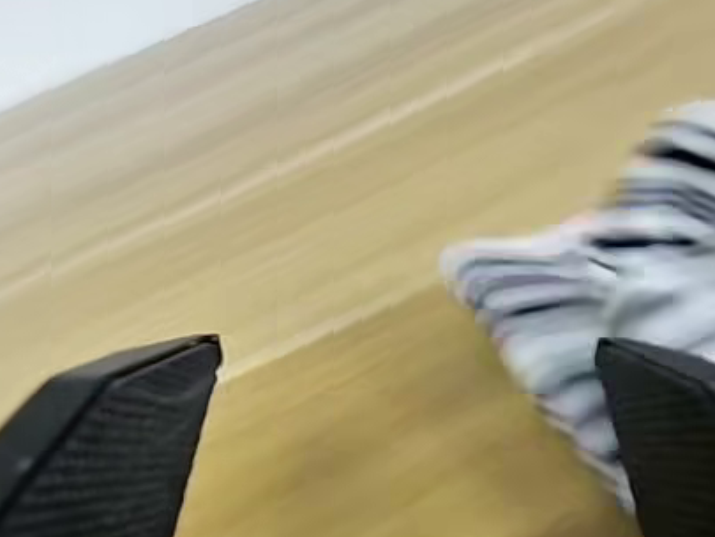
Input: How far is the point at <52, 490> from me, looking through this camera (mm)?
Output: In this image, the depth of the point at <52, 490> is roughly 58 mm.
Input: From this vantage point, how far off is the point at <382, 405> (mm)?
Output: The point at <382, 405> has a depth from the camera of 138 mm.
Input: Taking the point at <669, 329> as the closer one, how much farther is the point at <195, 290> (mm)?
Output: Subtracting the depth of the point at <669, 329> from that of the point at <195, 290> gives 93 mm.
Input: Does the point at <23, 318> or the point at <590, 408> sit farther from the camera?
Output: Of the point at <23, 318> and the point at <590, 408>, the more distant from the viewpoint is the point at <23, 318>.
Input: What depth would a depth sensor at the camera report for the point at <322, 334> (mm)?
Output: From where the picture was taken, the point at <322, 334> is about 167 mm away.
